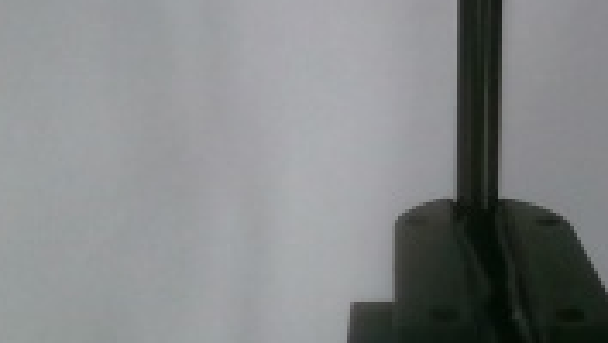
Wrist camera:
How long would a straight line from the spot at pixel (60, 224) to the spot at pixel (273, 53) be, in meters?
0.060 meters
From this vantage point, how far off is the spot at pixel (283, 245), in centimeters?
16.7 centimeters
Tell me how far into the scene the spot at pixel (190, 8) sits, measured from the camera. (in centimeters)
17.7 centimeters
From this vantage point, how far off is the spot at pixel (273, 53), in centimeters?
17.5 centimeters
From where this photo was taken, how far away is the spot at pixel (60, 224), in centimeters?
16.8 centimeters
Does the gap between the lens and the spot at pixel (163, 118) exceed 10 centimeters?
Yes
